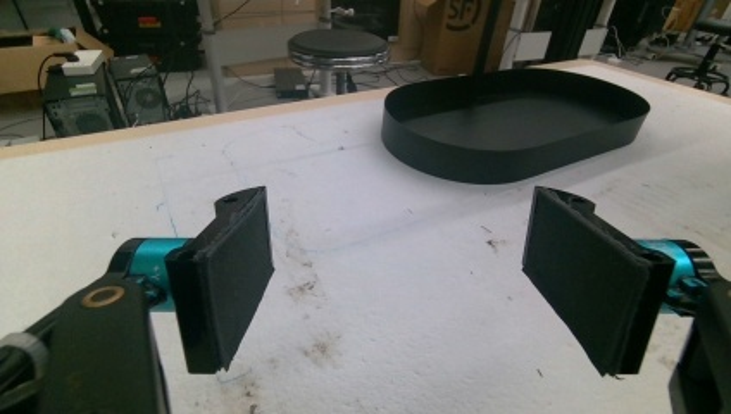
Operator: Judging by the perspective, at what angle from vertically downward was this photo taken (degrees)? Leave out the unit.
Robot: 54
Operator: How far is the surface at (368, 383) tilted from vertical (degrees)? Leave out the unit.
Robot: 90
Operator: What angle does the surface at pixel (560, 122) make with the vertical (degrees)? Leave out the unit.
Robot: 89
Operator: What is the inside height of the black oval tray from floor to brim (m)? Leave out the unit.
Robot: 0.03
